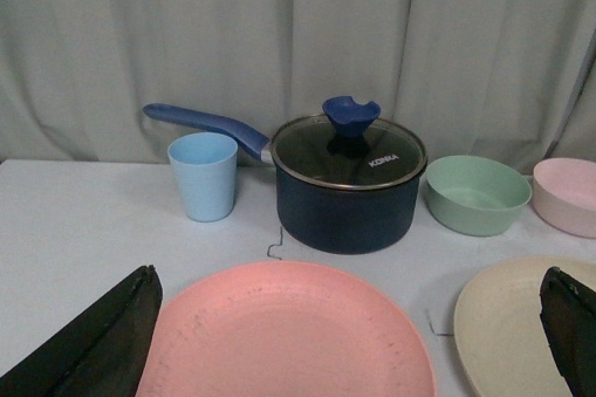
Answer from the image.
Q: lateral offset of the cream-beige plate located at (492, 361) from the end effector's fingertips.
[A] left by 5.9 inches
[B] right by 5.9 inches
B
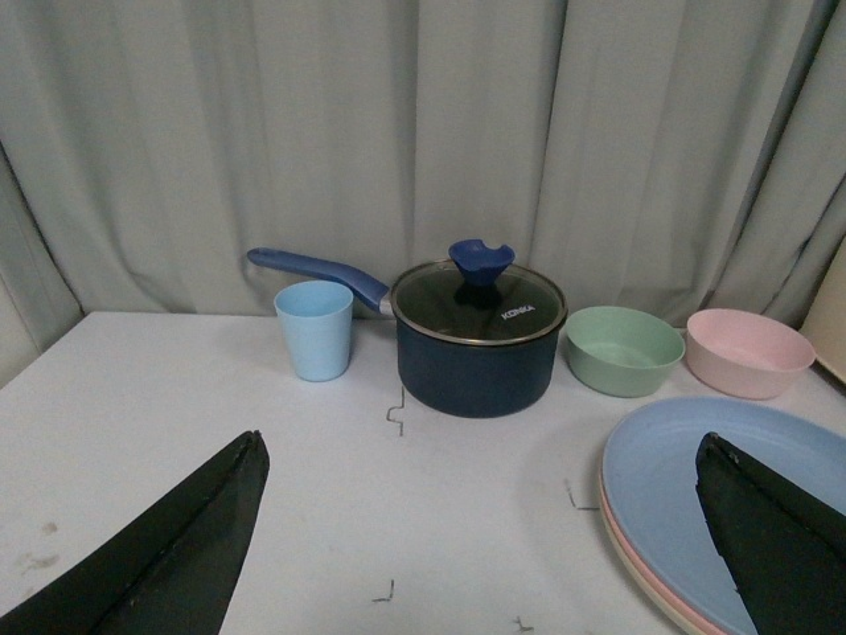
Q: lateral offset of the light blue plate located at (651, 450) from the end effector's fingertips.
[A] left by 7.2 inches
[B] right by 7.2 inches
B
